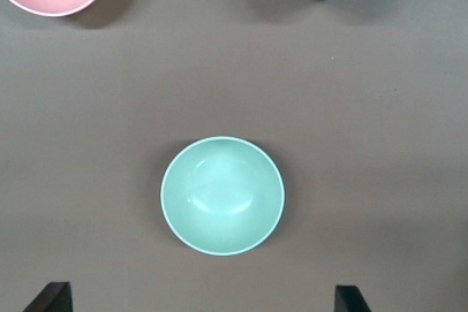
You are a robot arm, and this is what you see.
Straight-line distance, gripper fingertips to the green bowl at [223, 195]? Roughly is fine.
38 centimetres
